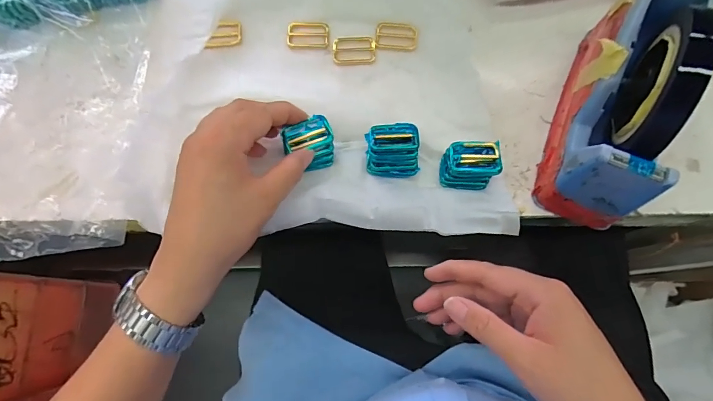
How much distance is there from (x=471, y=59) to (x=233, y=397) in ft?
1.48

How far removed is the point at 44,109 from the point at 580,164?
1.612 feet

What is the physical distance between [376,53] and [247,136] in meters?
0.19

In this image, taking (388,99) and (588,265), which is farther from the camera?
(588,265)

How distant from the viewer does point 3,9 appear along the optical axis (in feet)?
1.22

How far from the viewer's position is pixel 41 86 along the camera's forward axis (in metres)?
0.39

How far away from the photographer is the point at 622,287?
0.50 m

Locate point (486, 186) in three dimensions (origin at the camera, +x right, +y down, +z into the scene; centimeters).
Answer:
(12.0, -1.2, 36.5)

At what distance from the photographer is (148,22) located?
1.329ft

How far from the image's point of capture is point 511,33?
1.354 feet

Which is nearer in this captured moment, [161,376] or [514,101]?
[161,376]

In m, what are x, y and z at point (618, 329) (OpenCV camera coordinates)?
(0.326, 0.160, 0.491)

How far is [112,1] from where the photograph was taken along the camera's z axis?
40.7 cm

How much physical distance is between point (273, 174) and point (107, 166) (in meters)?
0.19

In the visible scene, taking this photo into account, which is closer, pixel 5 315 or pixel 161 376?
pixel 161 376

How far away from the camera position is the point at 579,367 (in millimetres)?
255

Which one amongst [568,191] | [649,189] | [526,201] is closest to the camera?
[649,189]

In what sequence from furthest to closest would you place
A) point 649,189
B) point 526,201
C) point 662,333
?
point 662,333
point 526,201
point 649,189

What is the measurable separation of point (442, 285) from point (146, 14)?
1.305 ft

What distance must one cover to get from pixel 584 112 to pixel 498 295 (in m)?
0.17

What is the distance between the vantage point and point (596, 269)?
0.51 meters

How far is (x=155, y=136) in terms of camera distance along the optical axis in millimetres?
375

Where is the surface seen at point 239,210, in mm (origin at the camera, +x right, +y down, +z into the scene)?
(-83, 7, 281)
